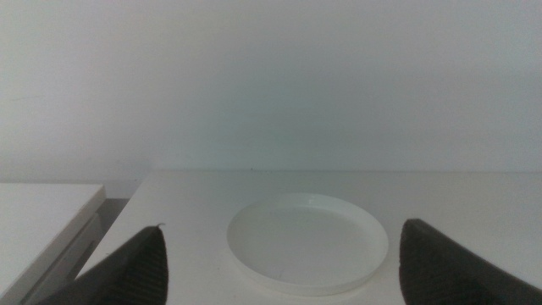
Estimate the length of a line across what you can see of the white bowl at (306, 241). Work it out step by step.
Actual span: about 18.0 cm
Edges: (228, 244), (388, 244)
Span in pixels = 388 - 228 = 160 px
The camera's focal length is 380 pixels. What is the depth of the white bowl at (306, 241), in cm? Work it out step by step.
Distance from the camera = focal length * actual span / span in pixels = 380 * 18.0 / 160 = 42.8 cm
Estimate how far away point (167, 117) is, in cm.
62.5
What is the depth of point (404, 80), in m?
0.601
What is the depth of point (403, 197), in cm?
57.6
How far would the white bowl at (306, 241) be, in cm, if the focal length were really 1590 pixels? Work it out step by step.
Distance from the camera = focal length * actual span / span in pixels = 1590 * 18.0 / 160 = 178.9 cm
